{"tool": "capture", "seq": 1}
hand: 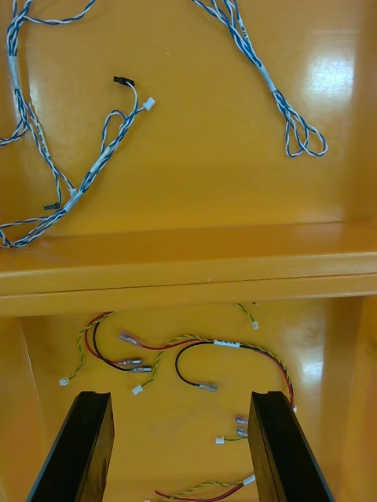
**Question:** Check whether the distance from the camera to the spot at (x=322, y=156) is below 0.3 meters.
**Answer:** Yes

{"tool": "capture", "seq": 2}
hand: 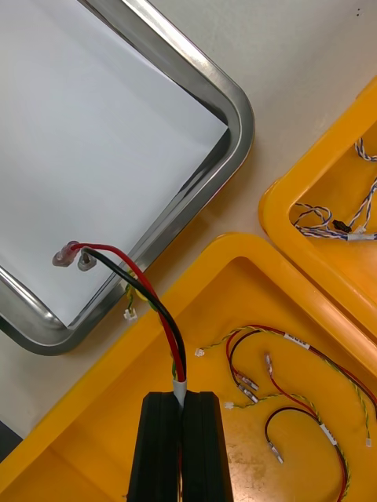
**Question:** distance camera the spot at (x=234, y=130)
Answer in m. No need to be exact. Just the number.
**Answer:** 0.22

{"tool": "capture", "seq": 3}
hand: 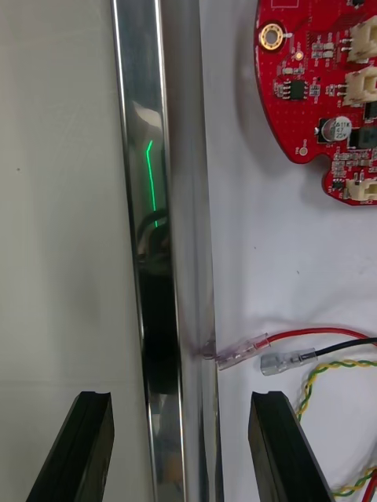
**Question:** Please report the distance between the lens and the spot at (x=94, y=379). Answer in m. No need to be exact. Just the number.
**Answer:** 0.13

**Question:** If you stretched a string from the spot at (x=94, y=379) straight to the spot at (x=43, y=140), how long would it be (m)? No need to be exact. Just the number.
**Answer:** 0.10

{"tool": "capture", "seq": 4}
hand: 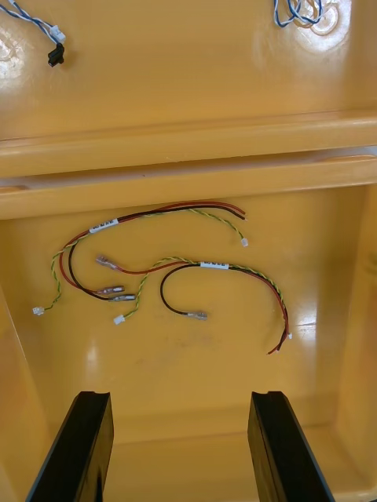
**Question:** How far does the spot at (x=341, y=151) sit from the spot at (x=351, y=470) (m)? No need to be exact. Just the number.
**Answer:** 0.30

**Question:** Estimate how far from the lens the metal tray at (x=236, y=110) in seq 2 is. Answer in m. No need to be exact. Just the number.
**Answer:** 0.20

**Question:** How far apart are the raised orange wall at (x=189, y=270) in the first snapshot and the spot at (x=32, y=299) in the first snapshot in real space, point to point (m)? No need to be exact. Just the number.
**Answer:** 0.10

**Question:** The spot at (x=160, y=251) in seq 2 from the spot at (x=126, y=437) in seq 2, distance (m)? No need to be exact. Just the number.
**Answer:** 0.19

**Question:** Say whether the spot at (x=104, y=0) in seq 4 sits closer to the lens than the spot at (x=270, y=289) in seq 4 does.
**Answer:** Yes

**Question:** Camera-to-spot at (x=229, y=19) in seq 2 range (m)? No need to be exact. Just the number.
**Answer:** 0.23

